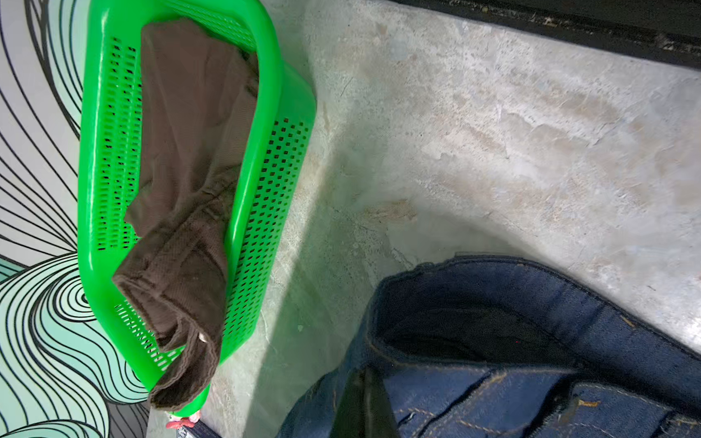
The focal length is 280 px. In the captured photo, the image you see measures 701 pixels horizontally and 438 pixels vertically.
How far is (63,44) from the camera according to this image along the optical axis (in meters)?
0.290

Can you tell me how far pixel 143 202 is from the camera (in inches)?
13.08

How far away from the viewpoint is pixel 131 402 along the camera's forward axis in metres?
0.538

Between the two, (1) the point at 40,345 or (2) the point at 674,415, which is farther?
(1) the point at 40,345

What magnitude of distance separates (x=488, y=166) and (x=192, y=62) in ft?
0.956

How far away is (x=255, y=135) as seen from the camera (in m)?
0.191

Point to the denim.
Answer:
(555,418)

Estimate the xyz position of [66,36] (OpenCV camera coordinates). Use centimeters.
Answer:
(-27.8, -16.8, 28.9)

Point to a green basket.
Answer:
(264, 160)

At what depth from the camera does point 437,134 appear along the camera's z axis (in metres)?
0.224

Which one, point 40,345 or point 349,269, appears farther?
point 40,345

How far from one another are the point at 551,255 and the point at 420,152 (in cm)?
12.0

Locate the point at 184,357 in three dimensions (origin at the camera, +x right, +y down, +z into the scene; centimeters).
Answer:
(-12.2, 9.6, 21.0)

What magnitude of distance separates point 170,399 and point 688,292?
1.194ft

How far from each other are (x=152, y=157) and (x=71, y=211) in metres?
0.122

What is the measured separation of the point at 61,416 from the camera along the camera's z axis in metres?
0.449

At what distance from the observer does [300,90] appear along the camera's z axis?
0.798 feet

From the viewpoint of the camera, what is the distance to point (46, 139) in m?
0.310

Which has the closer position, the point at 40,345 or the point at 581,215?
the point at 581,215
